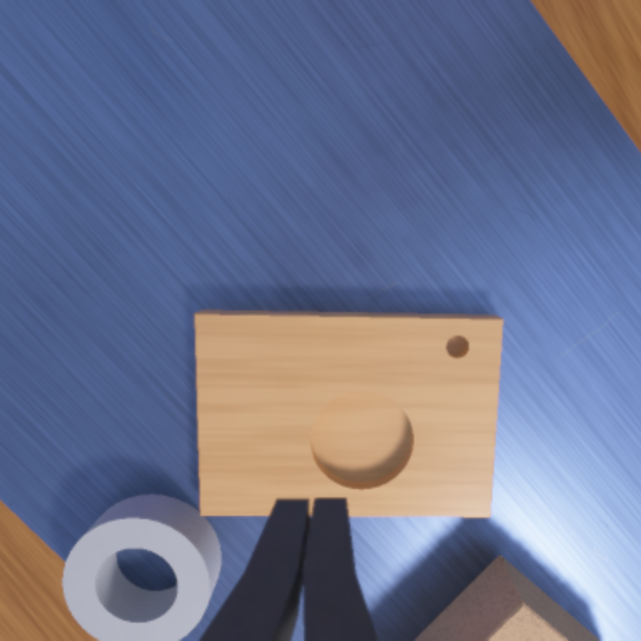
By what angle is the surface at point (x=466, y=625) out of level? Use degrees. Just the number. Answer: 90
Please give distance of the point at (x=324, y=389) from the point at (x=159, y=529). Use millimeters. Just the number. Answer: 83
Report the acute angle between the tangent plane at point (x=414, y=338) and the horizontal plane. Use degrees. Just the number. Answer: 0
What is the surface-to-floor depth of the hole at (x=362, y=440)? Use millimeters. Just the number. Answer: 7
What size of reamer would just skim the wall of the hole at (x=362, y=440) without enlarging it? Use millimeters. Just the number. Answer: 41
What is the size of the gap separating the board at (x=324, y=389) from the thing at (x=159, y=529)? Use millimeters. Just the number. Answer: 5
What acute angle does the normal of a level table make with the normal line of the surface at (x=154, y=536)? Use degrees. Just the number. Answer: 0
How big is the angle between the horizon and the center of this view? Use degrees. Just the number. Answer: 81
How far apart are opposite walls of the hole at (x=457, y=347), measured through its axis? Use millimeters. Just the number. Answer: 9
